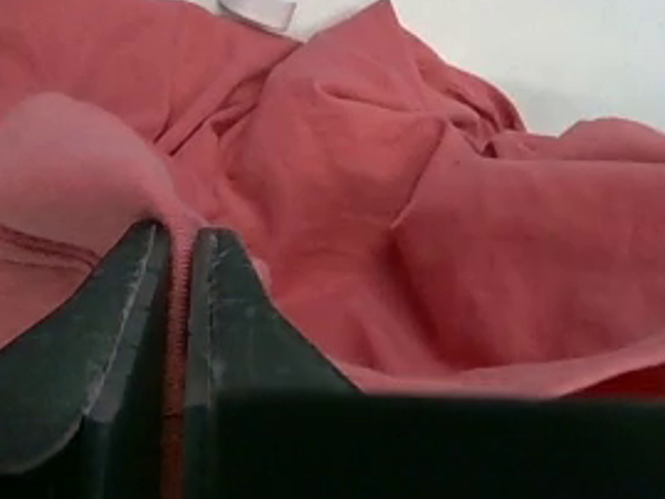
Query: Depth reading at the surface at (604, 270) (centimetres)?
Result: 31.7
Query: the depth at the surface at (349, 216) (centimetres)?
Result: 38.4
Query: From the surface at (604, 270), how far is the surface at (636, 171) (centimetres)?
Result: 3.2
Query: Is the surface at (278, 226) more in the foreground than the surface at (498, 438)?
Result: no
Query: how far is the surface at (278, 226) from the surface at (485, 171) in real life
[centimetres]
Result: 8.0
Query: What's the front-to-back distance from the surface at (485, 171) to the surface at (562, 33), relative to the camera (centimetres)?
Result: 16.0
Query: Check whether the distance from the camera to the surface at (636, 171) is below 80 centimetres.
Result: yes
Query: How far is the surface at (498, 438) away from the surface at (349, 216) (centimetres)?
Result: 34.8
